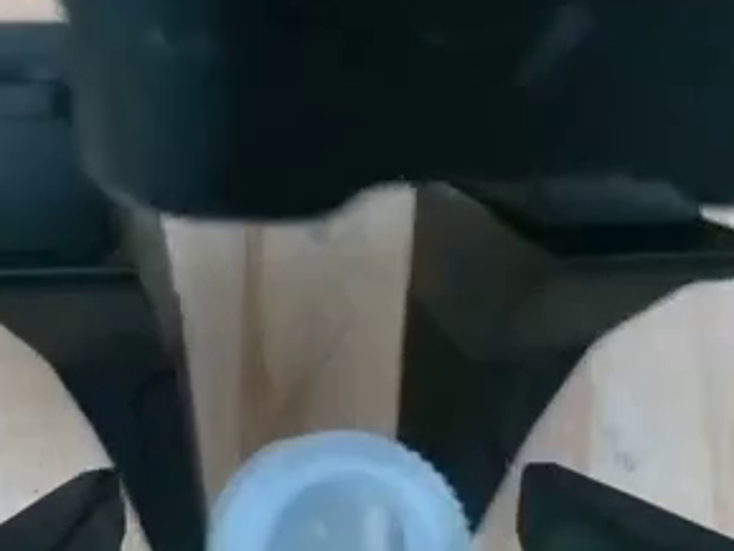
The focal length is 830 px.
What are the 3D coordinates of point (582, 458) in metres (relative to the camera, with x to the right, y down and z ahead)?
(0.043, 0.037, 0.170)

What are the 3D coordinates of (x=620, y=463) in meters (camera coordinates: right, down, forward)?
(0.050, 0.038, 0.171)

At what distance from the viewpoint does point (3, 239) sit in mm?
90

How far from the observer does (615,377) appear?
177 millimetres

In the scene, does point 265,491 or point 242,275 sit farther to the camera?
point 242,275

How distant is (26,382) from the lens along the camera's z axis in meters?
0.158

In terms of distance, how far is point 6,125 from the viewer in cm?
8.6

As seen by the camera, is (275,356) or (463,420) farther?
(275,356)

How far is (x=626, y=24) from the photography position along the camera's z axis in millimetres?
42

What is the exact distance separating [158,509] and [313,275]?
7.1 cm

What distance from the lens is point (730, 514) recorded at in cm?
17.1

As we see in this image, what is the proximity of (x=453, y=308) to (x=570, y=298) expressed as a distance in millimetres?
27

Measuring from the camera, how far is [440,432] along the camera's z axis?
0.421 feet

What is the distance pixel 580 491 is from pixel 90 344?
6.1cm

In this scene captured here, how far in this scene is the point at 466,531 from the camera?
0.104 m

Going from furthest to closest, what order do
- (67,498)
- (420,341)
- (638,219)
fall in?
(420,341) > (638,219) > (67,498)

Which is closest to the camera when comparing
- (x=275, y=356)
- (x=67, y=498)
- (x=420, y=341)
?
(x=67, y=498)

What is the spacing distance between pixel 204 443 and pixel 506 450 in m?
0.064

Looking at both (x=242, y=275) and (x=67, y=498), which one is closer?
(x=67, y=498)

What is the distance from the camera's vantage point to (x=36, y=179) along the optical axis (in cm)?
8.8

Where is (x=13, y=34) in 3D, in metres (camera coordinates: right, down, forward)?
(-0.041, -0.028, 0.093)

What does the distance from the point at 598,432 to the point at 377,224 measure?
62 millimetres

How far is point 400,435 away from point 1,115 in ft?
0.296
